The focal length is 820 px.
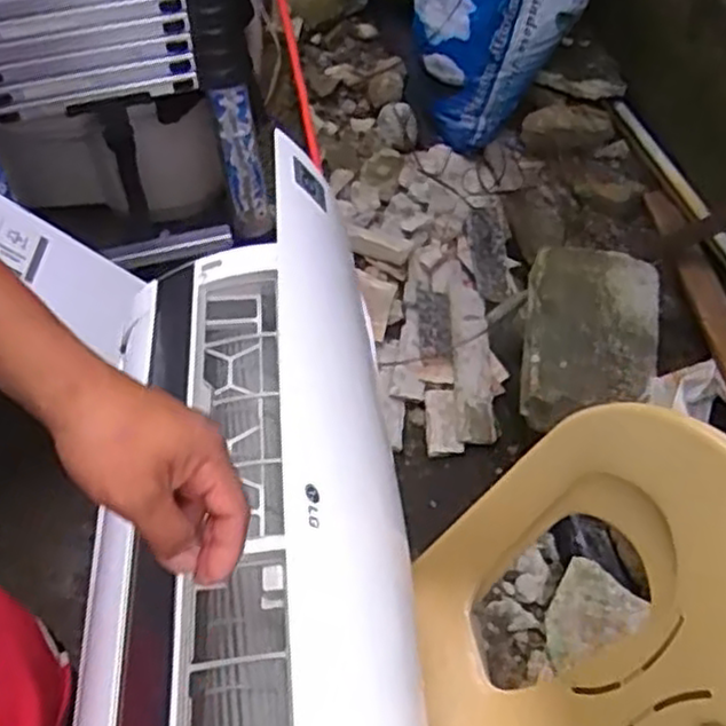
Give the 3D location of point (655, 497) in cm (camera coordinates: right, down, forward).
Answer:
(21.6, 9.9, 60.4)

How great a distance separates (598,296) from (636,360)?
0.412 feet

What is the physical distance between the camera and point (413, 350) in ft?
4.97

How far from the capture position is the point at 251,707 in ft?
2.18

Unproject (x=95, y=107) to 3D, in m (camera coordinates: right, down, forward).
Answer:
(-0.413, -0.397, 1.254)

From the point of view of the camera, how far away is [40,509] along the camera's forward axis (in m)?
1.35

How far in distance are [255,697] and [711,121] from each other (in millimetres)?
1298

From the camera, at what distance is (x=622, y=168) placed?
167.8cm

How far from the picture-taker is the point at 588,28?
171.1cm

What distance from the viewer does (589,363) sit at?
4.450 ft

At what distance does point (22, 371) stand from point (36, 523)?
3.281ft

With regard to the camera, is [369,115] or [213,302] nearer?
[213,302]

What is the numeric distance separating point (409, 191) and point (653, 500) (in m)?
1.23

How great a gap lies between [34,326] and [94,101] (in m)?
0.92

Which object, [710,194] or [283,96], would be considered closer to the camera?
[710,194]

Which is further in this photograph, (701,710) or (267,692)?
(267,692)

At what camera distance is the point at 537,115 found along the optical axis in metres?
1.72

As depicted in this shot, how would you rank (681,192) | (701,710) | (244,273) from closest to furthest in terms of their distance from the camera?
1. (701,710)
2. (244,273)
3. (681,192)

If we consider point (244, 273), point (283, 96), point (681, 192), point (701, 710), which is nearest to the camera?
point (701, 710)

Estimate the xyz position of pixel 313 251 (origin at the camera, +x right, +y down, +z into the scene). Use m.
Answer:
(-0.050, -0.112, 0.811)

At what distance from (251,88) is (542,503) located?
911 millimetres

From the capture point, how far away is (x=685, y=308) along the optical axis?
4.592 ft

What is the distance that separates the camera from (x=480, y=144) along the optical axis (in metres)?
1.77
